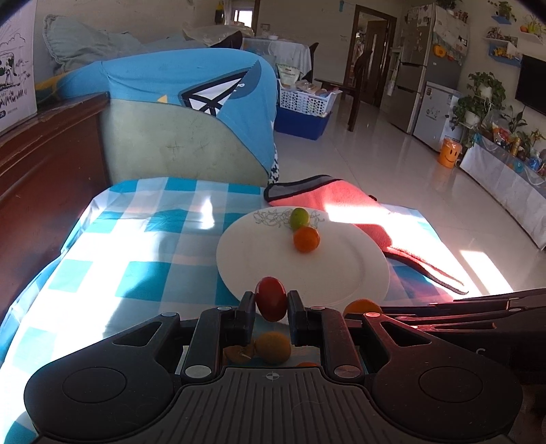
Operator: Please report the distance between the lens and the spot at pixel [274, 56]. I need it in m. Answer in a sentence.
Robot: In this image, the depth of the spot at pixel [274, 56] is roughly 1.656 meters.
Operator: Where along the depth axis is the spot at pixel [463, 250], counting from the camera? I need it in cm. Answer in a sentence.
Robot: The spot at pixel [463, 250] has a depth from the camera of 97.4 centimeters.
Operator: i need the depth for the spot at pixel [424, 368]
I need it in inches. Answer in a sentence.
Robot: Looking through the camera, the spot at pixel [424, 368] is about 2.1 inches away.
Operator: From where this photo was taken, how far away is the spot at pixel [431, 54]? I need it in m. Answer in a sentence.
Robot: The spot at pixel [431, 54] sits 1.945 meters from the camera.
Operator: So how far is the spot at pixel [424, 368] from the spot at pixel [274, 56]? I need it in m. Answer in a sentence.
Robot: Between the spot at pixel [424, 368] and the spot at pixel [274, 56], the distance is 2.162 meters.
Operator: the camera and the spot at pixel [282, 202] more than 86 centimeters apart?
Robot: Nope
